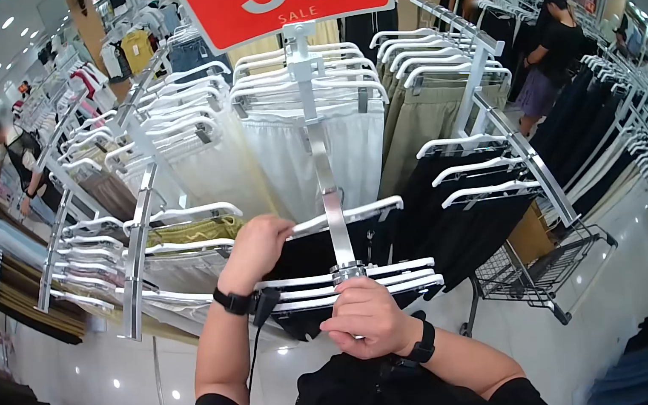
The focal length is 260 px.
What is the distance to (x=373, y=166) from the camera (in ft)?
2.283

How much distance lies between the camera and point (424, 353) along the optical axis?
1.016ft

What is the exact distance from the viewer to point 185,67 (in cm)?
141.7

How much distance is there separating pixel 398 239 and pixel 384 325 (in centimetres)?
74.1

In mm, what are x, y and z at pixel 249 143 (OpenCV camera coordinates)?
(-195, -152, 655)

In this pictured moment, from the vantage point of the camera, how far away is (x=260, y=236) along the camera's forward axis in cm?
40.5

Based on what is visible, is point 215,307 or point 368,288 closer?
point 368,288

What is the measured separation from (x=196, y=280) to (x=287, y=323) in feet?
1.024

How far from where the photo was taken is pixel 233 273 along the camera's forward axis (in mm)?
379

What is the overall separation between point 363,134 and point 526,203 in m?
0.506

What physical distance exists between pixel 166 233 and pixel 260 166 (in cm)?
32.5

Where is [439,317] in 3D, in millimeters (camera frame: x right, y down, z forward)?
(679, 691, 1337)

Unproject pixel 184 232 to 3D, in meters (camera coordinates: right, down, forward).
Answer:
(-0.363, 0.083, 0.612)

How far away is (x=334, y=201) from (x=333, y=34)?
155.8cm

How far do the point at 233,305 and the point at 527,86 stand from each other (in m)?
2.250

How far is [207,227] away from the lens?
2.045 feet

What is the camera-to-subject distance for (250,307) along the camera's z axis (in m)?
0.389

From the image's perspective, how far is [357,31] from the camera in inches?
61.18

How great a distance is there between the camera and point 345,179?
2.431ft
